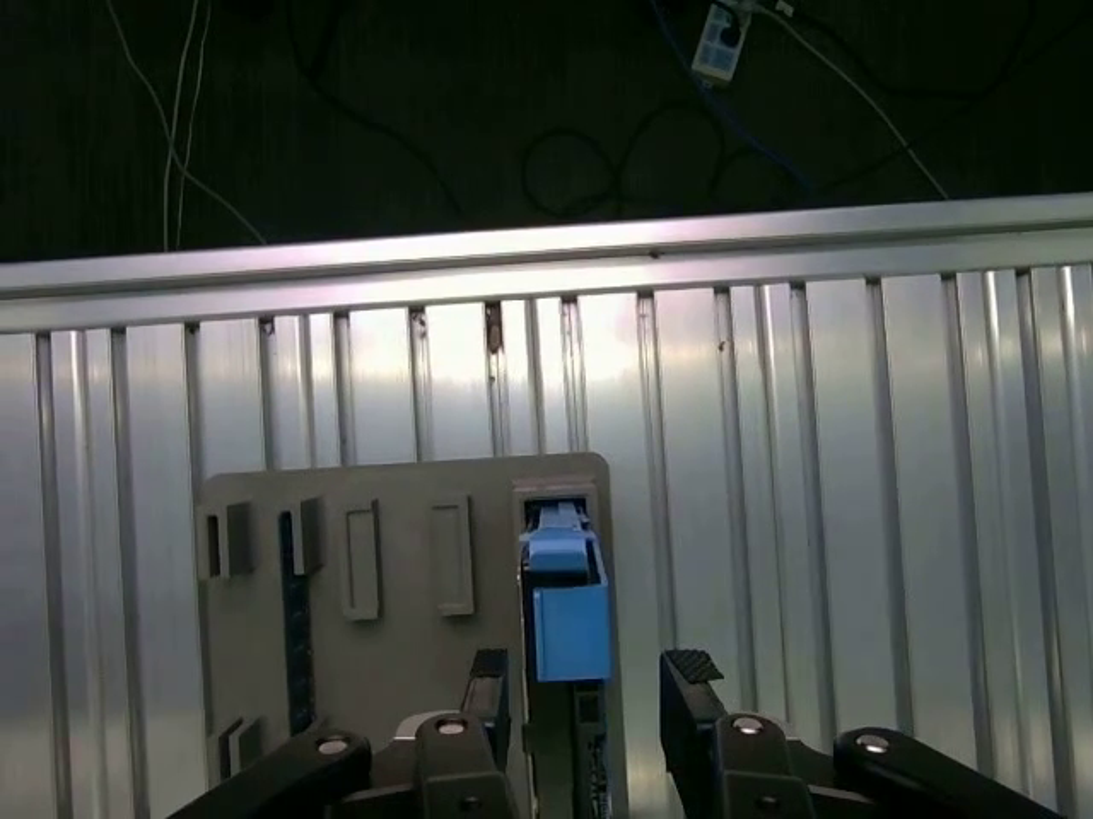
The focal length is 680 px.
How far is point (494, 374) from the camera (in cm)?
36.0
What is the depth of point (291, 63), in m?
1.205
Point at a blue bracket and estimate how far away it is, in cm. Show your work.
Location: (567, 579)
Opposite edges: (532, 594), (608, 589)
Size in the image = sqrt((608 - 532)^2 + (594 - 589)^2) = 76 px
True size ≈ 2.2 cm
Depth = focal length * true size / size in the image = 680 * 2.2 / 76 = 19.7 cm
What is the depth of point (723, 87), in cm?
119.3
